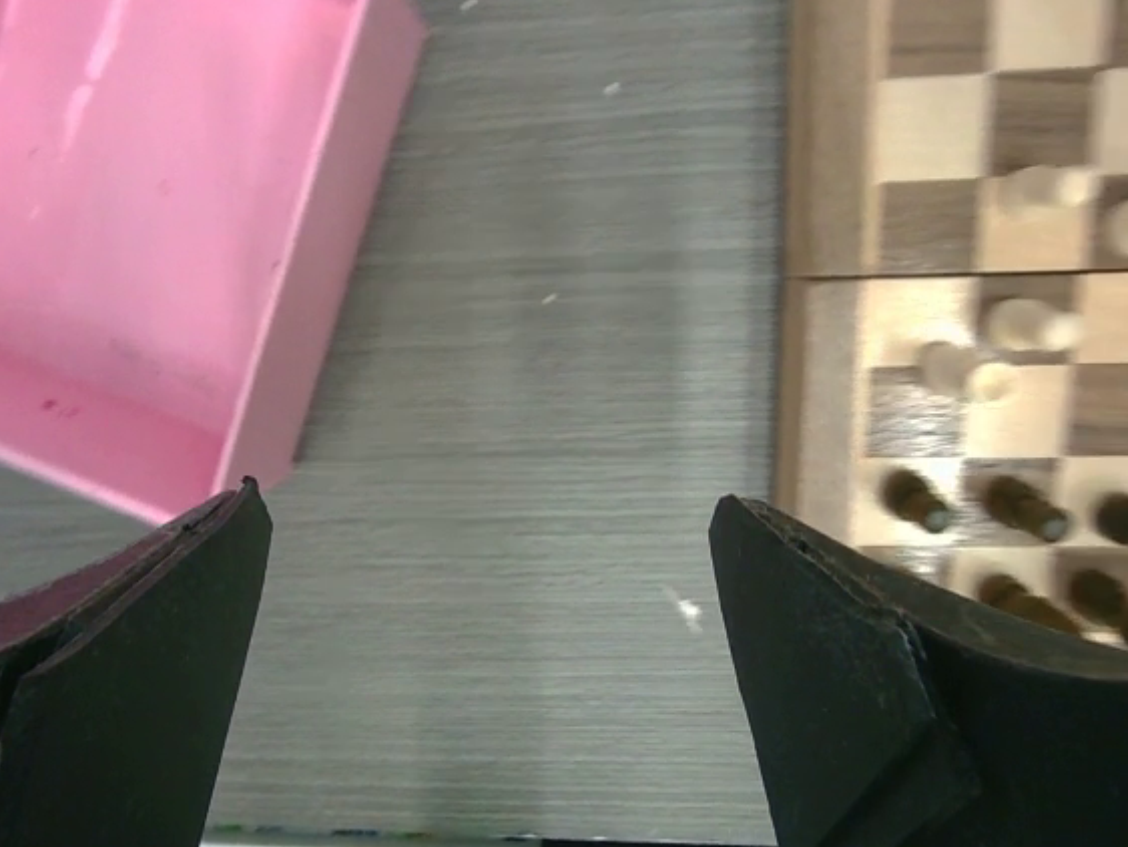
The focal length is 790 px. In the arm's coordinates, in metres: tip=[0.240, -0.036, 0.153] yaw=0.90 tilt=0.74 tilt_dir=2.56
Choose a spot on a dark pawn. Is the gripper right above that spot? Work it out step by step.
Dark pawn: at (1012, 500)
Where the gripper would land: (529, 412)
Offset right in the image ≈ 0.153 m
Offset up in the image ≈ -0.021 m
Image right, in the arm's axes = (cos(yaw), sin(yaw)) = (cos(0.90), sin(0.90)) = (0.622, 0.783)
Image up, in the arm's axes = (-sin(yaw), cos(yaw)) = (-0.783, 0.622)
Move = offset right × image right + offset up × image up = 0.153 × (0.622, 0.783) + (-0.021) × (-0.783, 0.622) = (0.112, 0.107) m
New position = tip + move = (0.240, -0.036) + (0.112, 0.107) = (0.352, 0.071) m
Length of the move = √(0.112² + 0.107²) = 0.155 m
Lined up (within 0.02 m)? 0.155 ≥ 0.02, so no
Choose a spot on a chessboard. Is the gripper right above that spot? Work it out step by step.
Chessboard: at (972, 61)
Where the gripper would land: (529, 412)
Offset right in the image ≈ 0.131 m
Offset up in the image ≈ 0.110 m
Image right, in the arm's axes = (cos(yaw), sin(yaw)) = (cos(0.90), sin(0.90)) = (0.622, 0.783)
Image up, in the arm's axes = (-sin(yaw), cos(yaw)) = (-0.783, 0.622)
Move = offset right × image right + offset up × image up = 0.131 × (0.622, 0.783) + 0.110 × (-0.783, 0.622) = (-0.005, 0.171) m
New position = tip + move = (0.240, -0.036) + (-0.005, 0.171) = (0.235, 0.135) m
Length of the move = √((-0.005)² + 0.171²) = 0.171 m
Lined up (within 0.02 m)? 0.171 ≥ 0.02, so no
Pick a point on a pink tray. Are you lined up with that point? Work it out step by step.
Pink tray: at (133, 125)
Where the gripper would land: (529, 412)
Offset right in the image ≈ -0.140 m
Offset up in the image ≈ 0.101 m
Image right, in the arm's axes = (cos(yaw), sin(yaw)) = (cos(0.90), sin(0.90)) = (0.622, 0.783)
Image up, in the arm's axes = (-sin(yaw), cos(yaw)) = (-0.783, 0.622)
Move = offset right × image right + offset up × image up = -0.140 × (0.622, 0.783) + 0.101 × (-0.783, 0.622) = (-0.166, -0.047) m
New position = tip + move = (0.240, -0.036) + (-0.166, -0.047) = (0.074, -0.083) m
Length of the move = √((-0.166)² + (-0.047)²) = 0.173 m
Lined up (within 0.02 m)? 0.173 ≥ 0.02, so no
